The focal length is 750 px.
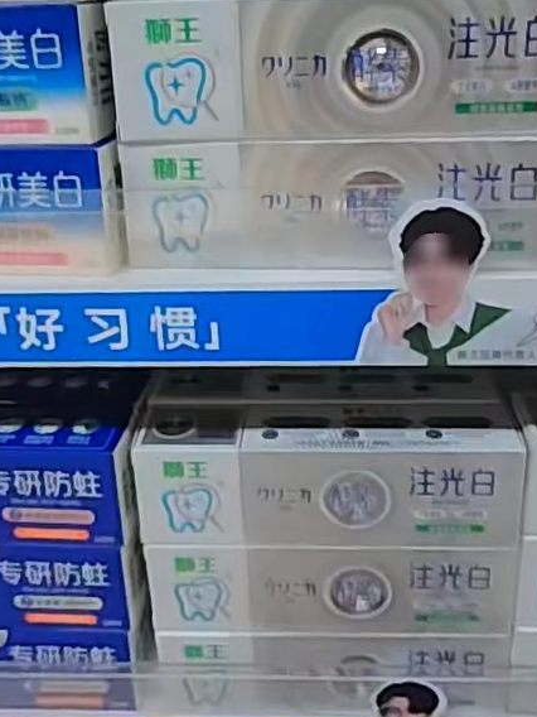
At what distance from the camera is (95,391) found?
0.423 meters

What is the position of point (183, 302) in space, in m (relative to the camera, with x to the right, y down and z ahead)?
(-0.036, -0.024, 0.321)

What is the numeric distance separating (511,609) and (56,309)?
27.2 centimetres

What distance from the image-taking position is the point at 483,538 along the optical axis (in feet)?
1.252

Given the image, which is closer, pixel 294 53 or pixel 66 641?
pixel 294 53

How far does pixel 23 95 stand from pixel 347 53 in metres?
0.132

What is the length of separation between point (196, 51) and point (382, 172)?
0.090 m

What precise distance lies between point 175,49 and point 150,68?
0.042 feet

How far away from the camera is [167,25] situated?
0.283 metres

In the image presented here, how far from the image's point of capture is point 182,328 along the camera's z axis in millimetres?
326

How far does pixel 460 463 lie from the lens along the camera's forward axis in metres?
0.364

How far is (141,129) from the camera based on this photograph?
0.996 ft

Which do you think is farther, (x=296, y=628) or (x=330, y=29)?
(x=296, y=628)

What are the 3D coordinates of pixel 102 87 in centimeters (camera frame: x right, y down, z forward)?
(-7.0, -11.3, 30.4)

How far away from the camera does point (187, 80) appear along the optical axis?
29.2 cm

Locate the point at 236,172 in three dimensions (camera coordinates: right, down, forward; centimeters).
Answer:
(-1.4, -7.8, 30.9)

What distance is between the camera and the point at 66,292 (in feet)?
1.066

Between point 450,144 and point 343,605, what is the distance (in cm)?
23.9

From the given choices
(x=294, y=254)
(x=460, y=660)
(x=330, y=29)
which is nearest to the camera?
(x=330, y=29)

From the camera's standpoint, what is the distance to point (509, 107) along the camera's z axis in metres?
0.287

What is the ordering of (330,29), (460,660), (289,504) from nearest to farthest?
(330,29) < (289,504) < (460,660)

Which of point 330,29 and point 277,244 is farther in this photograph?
point 277,244

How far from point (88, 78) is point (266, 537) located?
23.3cm
